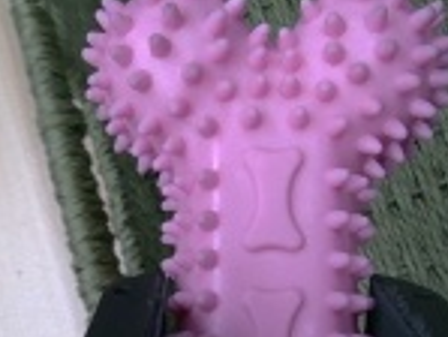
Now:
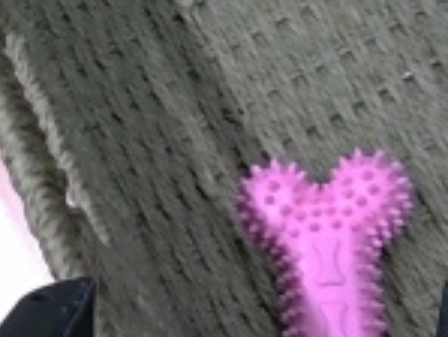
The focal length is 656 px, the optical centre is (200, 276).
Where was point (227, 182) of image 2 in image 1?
hidden
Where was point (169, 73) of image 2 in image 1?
hidden
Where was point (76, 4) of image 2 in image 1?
hidden
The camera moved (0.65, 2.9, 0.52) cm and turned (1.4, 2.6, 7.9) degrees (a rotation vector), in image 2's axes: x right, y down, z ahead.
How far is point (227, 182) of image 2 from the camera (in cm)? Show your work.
In image 1: hidden, so can't triangulate
Depth ≈ 24.8 cm
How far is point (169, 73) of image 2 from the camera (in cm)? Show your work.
In image 1: hidden, so can't triangulate
Depth ≈ 26.1 cm
